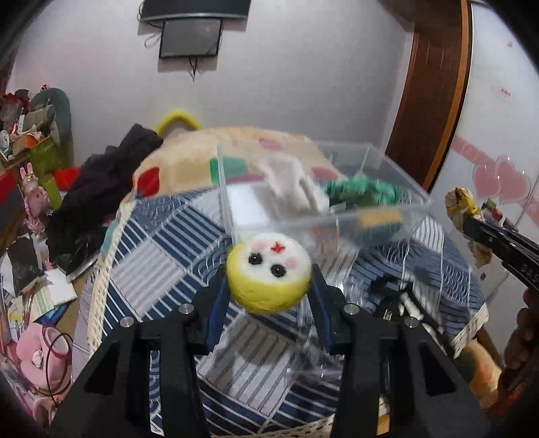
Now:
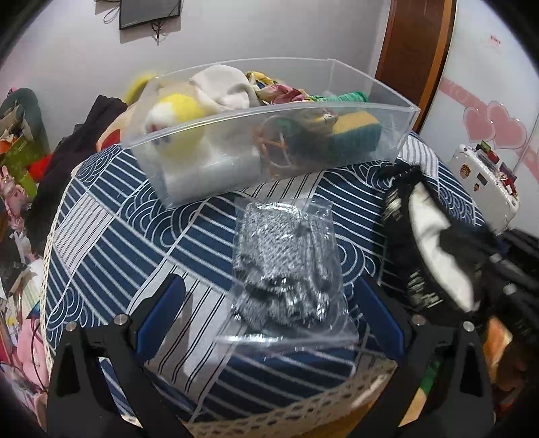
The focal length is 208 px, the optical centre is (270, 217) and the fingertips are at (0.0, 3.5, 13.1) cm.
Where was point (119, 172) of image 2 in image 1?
[184, 228]
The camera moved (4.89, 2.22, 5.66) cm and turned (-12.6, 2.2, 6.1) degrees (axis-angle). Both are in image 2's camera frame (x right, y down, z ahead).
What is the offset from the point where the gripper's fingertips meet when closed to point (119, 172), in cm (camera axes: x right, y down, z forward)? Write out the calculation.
In image 1: (184, 228)
Lens distortion: too large to triangulate
Depth by eye ≈ 17.7 cm
Right of the camera ≈ -16.3 cm
Down from the camera ≈ -4.9 cm
From the fingertips = (right, down, depth) - fingertips = (-16.3, -4.9, 17.7) - (0.0, 3.5, 13.1) = (-16.3, -8.4, 4.6) cm
If I closed now, would that point be between the fingertips? no
